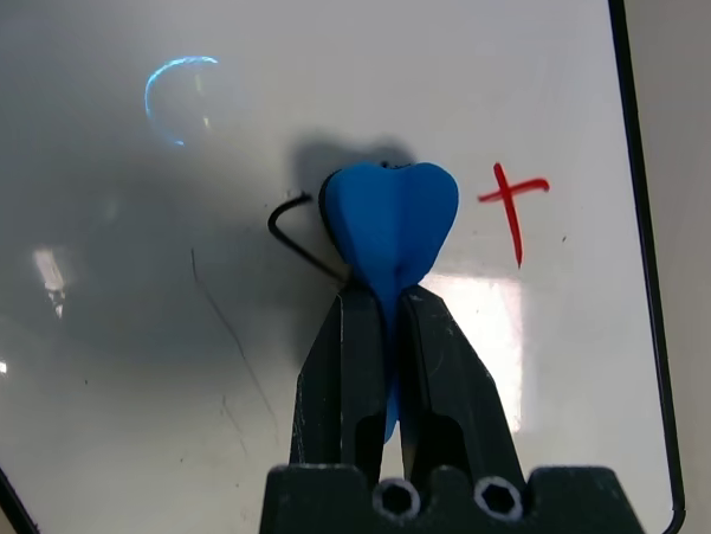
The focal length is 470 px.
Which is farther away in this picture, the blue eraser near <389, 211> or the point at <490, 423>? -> The blue eraser near <389, 211>
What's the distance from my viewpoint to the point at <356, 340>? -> 95 millimeters
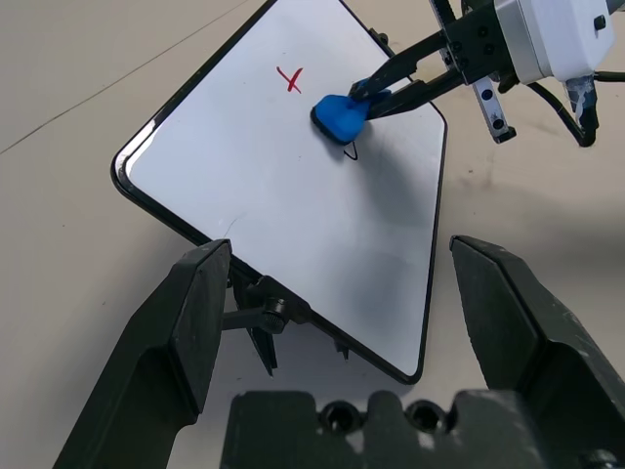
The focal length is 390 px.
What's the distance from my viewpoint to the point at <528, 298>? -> 81 millimeters
